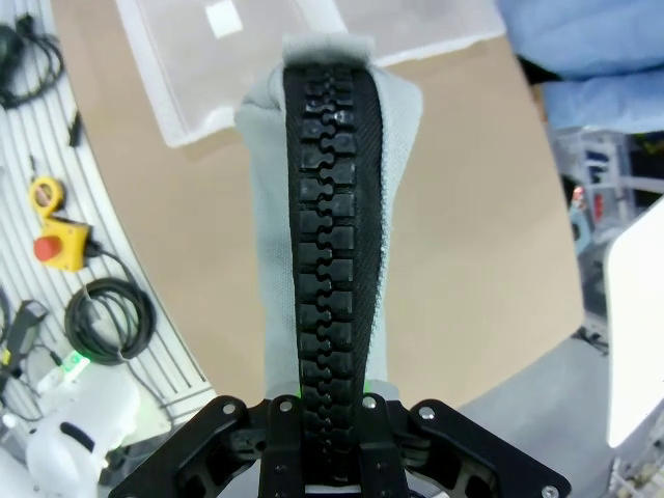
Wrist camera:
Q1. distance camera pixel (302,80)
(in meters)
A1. 0.09

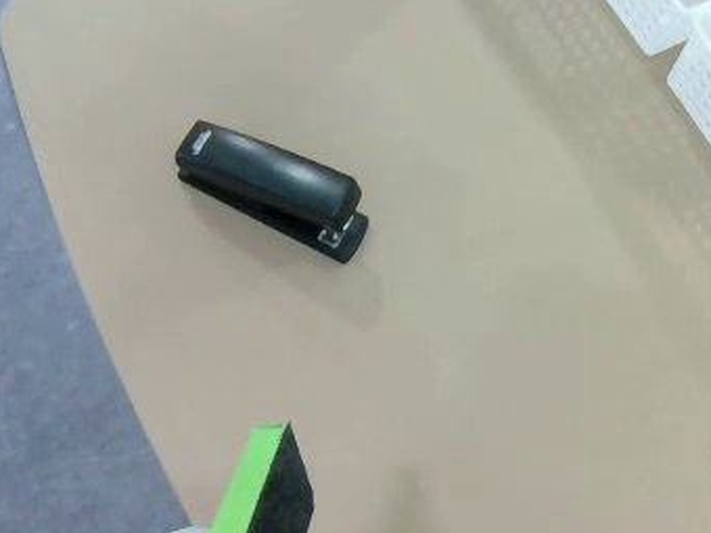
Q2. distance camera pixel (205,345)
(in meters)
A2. 0.44

